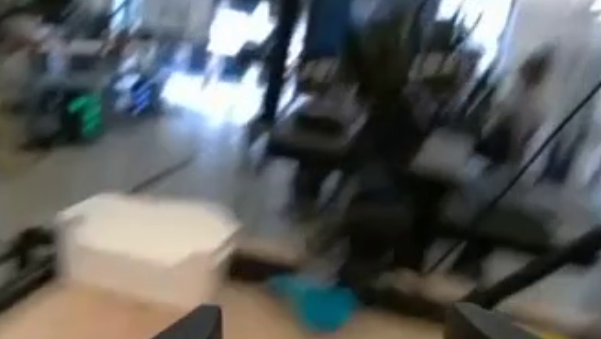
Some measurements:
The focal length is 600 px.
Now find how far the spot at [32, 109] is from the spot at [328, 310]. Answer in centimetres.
399.6

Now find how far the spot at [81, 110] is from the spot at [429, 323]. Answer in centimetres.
411.7

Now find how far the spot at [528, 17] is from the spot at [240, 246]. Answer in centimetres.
332.0

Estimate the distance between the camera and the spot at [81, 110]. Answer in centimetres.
442.7

